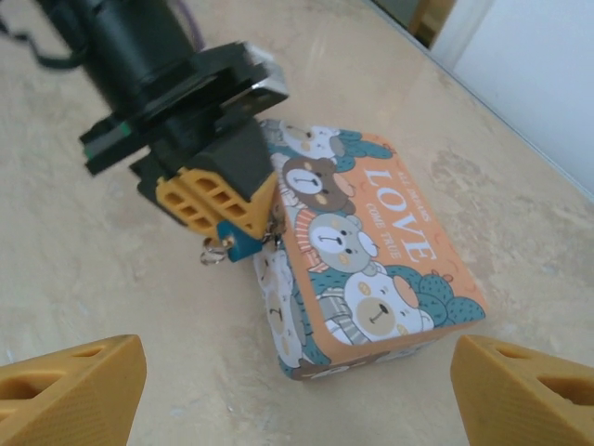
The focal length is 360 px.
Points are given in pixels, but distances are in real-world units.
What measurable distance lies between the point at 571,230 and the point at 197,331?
424 millimetres

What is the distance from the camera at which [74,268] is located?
27.5 cm

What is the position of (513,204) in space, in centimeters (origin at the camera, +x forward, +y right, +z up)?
(42.2, 25.2, 2.0)

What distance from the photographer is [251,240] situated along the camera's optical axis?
21.6 centimetres

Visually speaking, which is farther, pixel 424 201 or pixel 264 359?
pixel 424 201

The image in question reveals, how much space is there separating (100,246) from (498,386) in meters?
0.29

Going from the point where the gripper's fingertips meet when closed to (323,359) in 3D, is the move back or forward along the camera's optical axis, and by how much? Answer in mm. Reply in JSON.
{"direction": "forward", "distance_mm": 103}

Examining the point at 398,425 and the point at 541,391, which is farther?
the point at 398,425

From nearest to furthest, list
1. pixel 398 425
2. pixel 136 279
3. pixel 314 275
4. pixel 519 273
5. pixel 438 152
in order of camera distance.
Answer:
pixel 314 275 → pixel 398 425 → pixel 136 279 → pixel 519 273 → pixel 438 152

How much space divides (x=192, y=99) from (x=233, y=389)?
18.8cm

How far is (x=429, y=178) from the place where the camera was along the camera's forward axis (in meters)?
0.42

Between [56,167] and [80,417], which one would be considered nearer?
[80,417]

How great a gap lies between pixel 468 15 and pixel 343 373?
60.5 cm

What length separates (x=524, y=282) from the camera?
355 mm

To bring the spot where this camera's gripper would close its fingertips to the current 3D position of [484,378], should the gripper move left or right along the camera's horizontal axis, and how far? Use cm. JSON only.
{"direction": "right", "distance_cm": 4.0}

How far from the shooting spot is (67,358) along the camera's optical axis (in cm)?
7.8

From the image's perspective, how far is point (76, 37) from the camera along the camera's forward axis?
0.502 ft

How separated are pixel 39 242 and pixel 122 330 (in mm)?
102

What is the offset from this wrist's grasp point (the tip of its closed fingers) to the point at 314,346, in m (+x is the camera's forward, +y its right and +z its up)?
(0.105, 0.007, -0.032)

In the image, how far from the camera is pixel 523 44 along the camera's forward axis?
20.81 inches

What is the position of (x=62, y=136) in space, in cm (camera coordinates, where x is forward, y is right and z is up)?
(35.1, -23.1, 8.4)

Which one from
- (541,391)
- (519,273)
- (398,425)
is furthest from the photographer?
(519,273)

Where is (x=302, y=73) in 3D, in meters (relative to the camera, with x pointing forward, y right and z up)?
(0.498, 0.005, 0.203)

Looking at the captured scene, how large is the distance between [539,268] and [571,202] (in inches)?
5.56

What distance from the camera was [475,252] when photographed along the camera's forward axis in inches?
14.41

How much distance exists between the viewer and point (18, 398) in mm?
72

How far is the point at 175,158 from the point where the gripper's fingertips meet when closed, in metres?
0.12
